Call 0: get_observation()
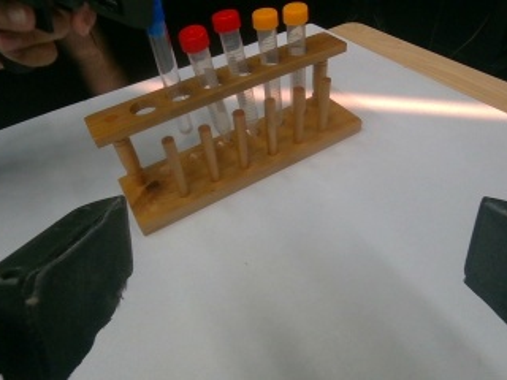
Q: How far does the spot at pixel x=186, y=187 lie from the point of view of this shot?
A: Maybe 295 millimeters.
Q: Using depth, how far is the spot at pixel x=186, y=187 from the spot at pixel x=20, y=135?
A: About 264 millimeters apart.
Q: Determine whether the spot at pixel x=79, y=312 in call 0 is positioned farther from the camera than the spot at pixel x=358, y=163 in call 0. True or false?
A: false
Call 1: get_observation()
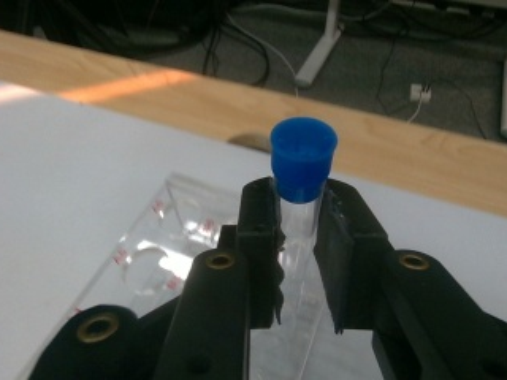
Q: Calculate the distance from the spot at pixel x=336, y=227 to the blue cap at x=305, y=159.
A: Close to 22 millimeters.
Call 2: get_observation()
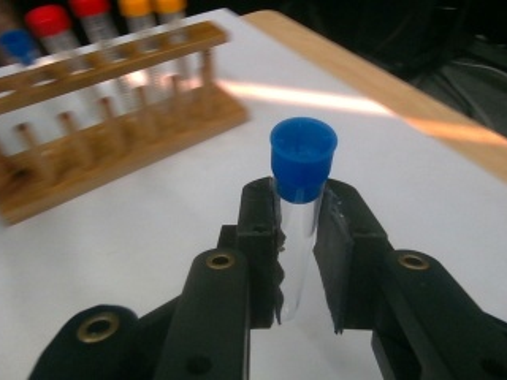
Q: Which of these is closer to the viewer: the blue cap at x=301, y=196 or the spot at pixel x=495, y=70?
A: Closer: the blue cap at x=301, y=196
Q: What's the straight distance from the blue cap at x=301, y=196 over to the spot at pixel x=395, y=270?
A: It comes to 24 millimeters.
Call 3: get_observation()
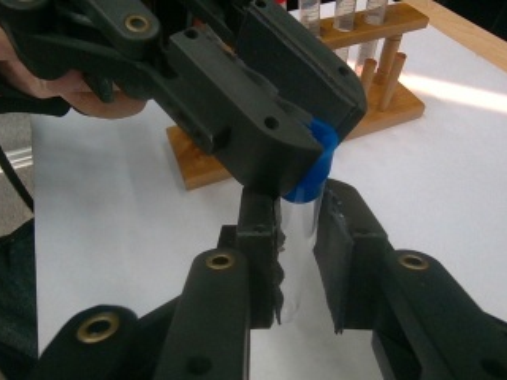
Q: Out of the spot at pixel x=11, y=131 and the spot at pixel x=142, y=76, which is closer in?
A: The spot at pixel x=142, y=76 is nearer.
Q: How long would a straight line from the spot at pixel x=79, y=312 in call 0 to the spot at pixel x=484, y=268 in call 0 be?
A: Straight line: 88 millimeters.
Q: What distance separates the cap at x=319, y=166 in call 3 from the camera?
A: About 85 millimeters.
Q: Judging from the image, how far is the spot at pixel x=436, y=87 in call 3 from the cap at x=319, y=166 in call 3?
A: 352 millimeters
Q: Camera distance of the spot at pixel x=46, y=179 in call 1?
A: About 249 millimeters.
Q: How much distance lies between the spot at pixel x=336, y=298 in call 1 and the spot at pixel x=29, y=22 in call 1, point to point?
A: Around 1596 millimeters.
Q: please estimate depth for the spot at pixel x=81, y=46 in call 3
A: Its depth is about 85 millimeters.
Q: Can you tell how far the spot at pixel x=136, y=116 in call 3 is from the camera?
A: Close to 349 millimeters.
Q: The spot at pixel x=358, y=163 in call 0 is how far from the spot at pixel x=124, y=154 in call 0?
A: About 211 millimeters apart.
